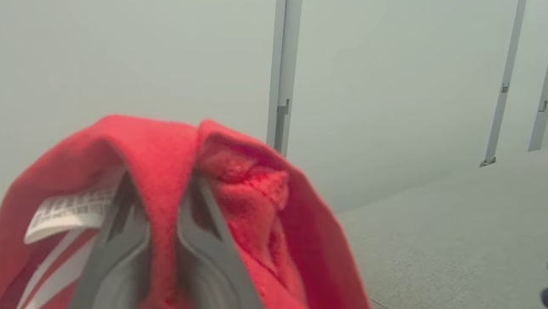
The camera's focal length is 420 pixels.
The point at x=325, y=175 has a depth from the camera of 112.8 centimeters.
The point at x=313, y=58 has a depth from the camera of 98.1 centimeters.
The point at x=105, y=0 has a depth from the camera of 59.7 centimeters.
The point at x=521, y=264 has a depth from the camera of 61.4 centimeters.
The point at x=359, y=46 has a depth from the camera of 107.7 centimeters.
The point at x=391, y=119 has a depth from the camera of 126.3 centimeters.
